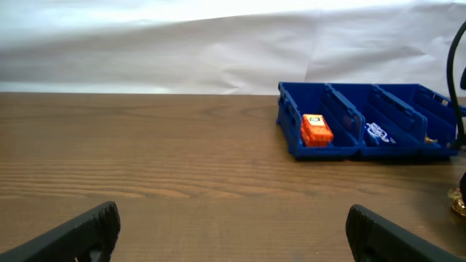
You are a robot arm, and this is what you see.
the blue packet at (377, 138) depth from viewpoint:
389 mm
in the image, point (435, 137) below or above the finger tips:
above
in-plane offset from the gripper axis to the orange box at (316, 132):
127 mm right, then 99 mm down
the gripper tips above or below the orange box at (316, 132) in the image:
below
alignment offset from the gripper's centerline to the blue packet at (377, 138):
230 mm right, then 110 mm down
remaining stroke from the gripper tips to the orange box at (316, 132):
284 mm
